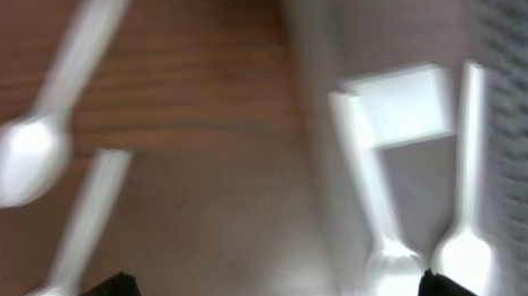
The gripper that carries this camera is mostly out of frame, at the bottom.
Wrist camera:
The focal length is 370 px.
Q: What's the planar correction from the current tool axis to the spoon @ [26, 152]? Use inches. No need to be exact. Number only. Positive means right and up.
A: (-6, -1)
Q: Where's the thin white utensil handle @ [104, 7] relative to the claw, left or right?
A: left
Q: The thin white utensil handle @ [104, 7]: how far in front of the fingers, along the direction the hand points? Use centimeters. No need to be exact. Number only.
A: 18
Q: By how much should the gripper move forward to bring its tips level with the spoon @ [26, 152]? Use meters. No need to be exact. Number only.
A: 0.14
